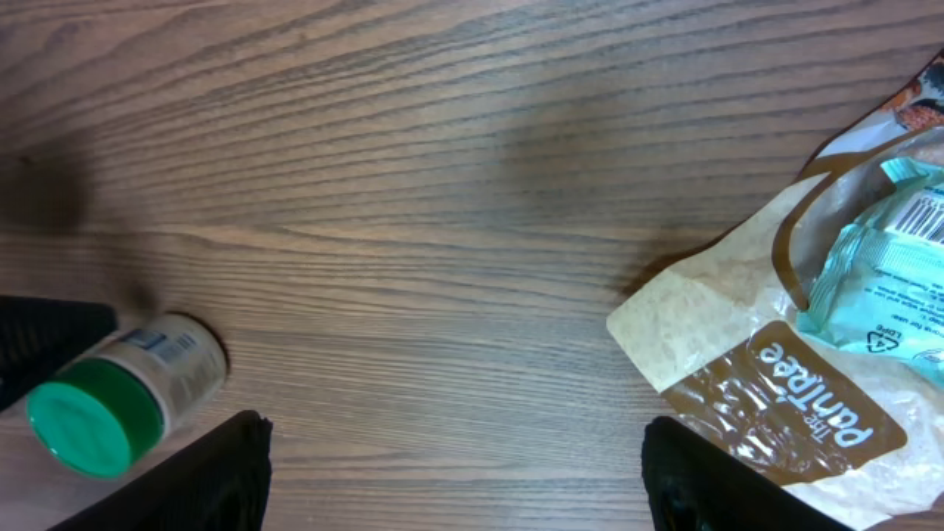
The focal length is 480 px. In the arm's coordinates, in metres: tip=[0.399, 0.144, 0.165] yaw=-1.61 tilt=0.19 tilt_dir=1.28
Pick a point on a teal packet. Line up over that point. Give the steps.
Teal packet: at (885, 280)
Spot straight below the gripper: (530, 211)
Offset right in the picture ~ 0.135 m
Offset up in the picture ~ -0.004 m
Picture right, in the arm's axes = (cos(yaw), sin(yaw)) = (cos(-1.61), sin(-1.61)) = (-0.039, -0.999)
Picture up, in the arm's axes = (-sin(yaw), cos(yaw)) = (0.999, -0.039)
Move = offset right * picture right + offset up * picture up = 0.135 * (-0.039, -0.999) + (-0.004) * (0.999, -0.039) = (-0.009, -0.135) m
Goal = tip + move = (0.399, 0.144) + (-0.009, -0.135) = (0.390, 0.009) m
Distance to move = sqrt((-0.009)**2 + (-0.135)**2) = 0.135 m
Lined up to begin with (within 0.02 m)? 0.135 >= 0.02, so no
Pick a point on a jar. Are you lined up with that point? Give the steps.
Jar: at (121, 397)
Spot straight below the gripper: (530, 211)
Offset right in the picture ~ -0.209 m
Offset up in the picture ~ -0.094 m
Picture right, in the arm's axes = (cos(yaw), sin(yaw)) = (cos(-1.61), sin(-1.61)) = (-0.039, -0.999)
Picture up, in the arm's axes = (-sin(yaw), cos(yaw)) = (0.999, -0.039)
Move = offset right * picture right + offset up * picture up = -0.209 * (-0.039, -0.999) + (-0.094) * (0.999, -0.039) = (-0.086, 0.212) m
Goal = tip + move = (0.399, 0.144) + (-0.086, 0.212) = (0.313, 0.356) m
Distance to move = sqrt((-0.086)**2 + 0.212**2) = 0.229 m
Lined up (within 0.02 m)? 0.229 >= 0.02, so no
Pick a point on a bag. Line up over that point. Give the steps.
Bag: at (767, 368)
Spot straight below the gripper: (530, 211)
Offset right in the picture ~ 0.108 m
Offset up in the picture ~ -0.050 m
Picture right, in the arm's axes = (cos(yaw), sin(yaw)) = (cos(-1.61), sin(-1.61)) = (-0.039, -0.999)
Picture up, in the arm's axes = (-sin(yaw), cos(yaw)) = (0.999, -0.039)
Move = offset right * picture right + offset up * picture up = 0.108 * (-0.039, -0.999) + (-0.050) * (0.999, -0.039) = (-0.054, -0.106) m
Goal = tip + move = (0.399, 0.144) + (-0.054, -0.106) = (0.345, 0.038) m
Distance to move = sqrt((-0.054)**2 + (-0.106)**2) = 0.119 m
Lined up to begin with (within 0.02 m)? 0.119 >= 0.02, so no
